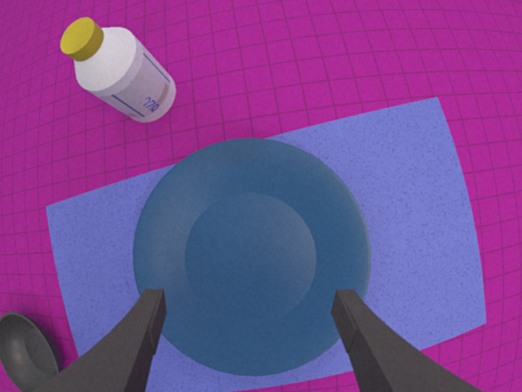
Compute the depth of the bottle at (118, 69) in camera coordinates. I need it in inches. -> About 7.6 in.
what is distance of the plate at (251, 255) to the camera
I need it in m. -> About 0.258 m.
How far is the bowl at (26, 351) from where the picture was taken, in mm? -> About 276 mm.
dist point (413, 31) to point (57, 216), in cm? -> About 42.4 cm.
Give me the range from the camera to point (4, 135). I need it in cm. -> About 30.8 cm.
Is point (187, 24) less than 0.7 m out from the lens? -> Yes.
